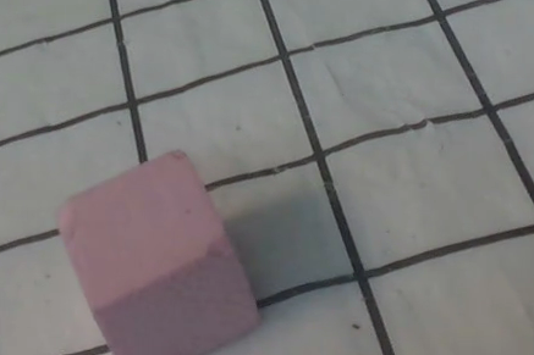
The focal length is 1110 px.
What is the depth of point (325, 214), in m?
0.287
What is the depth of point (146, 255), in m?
0.246
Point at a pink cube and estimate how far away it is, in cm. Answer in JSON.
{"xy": [160, 273], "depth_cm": 24.2}
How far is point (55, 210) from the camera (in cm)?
30.9
